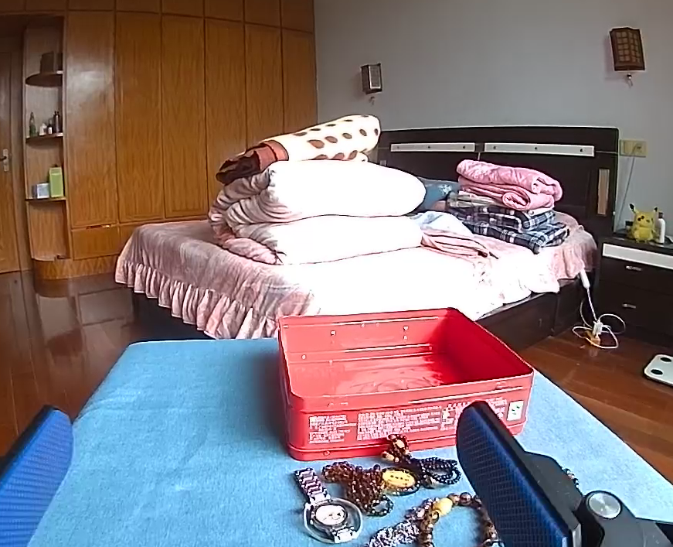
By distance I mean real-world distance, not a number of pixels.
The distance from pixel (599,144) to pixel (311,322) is 7.9 feet.
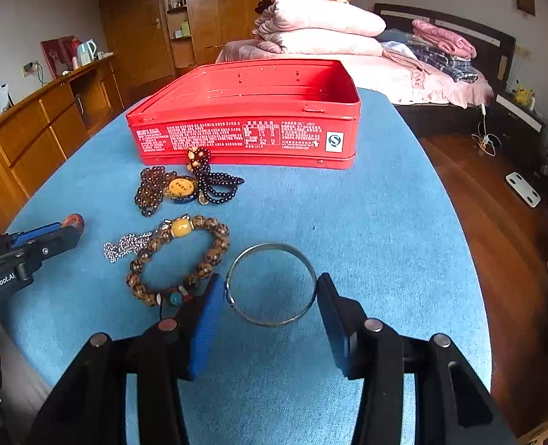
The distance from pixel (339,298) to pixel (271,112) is 0.5 feet.
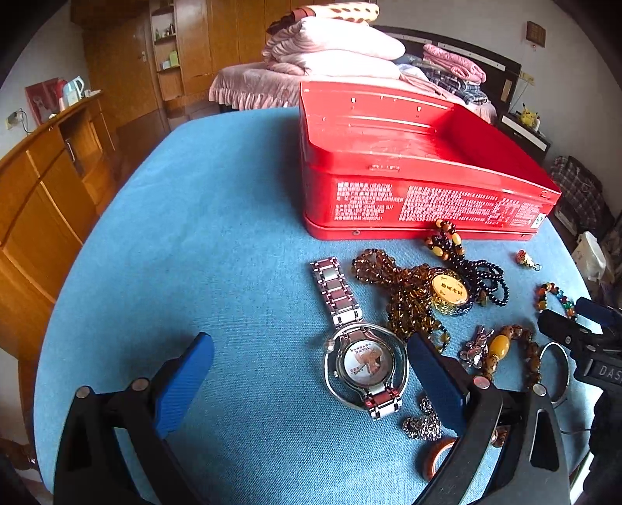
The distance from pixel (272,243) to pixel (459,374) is 0.4 feet.
